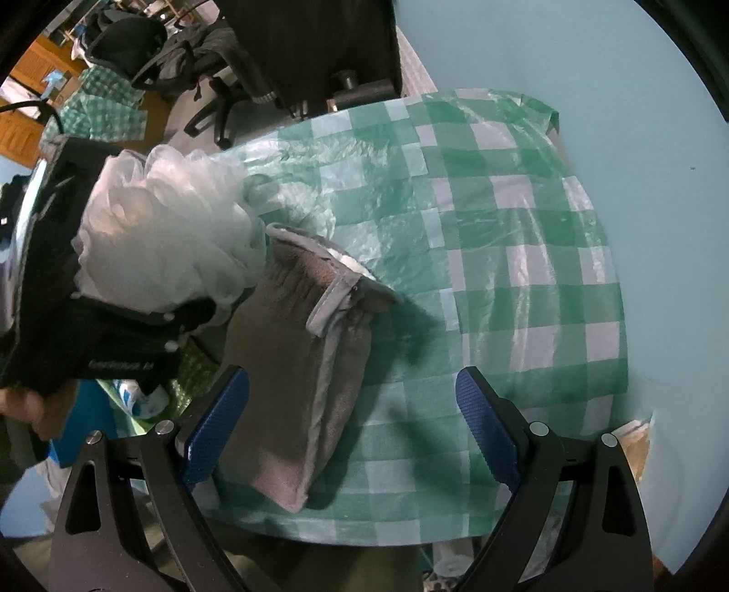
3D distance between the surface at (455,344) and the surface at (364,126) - 7.7 in
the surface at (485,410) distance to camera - 3.3 in
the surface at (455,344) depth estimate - 7.2 in
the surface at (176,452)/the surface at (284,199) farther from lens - the surface at (284,199)
